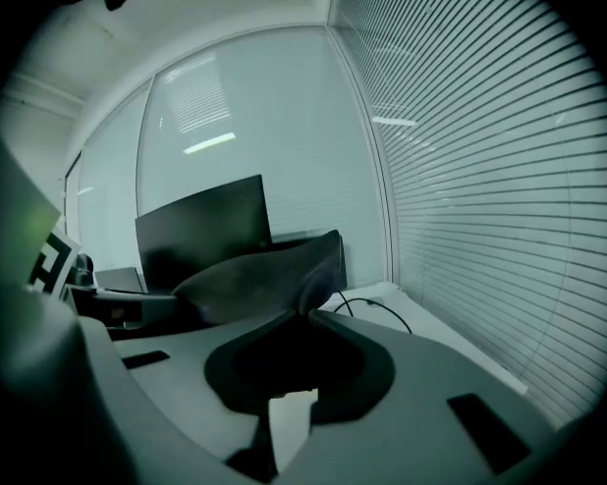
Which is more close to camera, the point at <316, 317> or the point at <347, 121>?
point at <316, 317>
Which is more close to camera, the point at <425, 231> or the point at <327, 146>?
point at <425, 231>
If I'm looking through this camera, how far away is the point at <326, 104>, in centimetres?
49.0
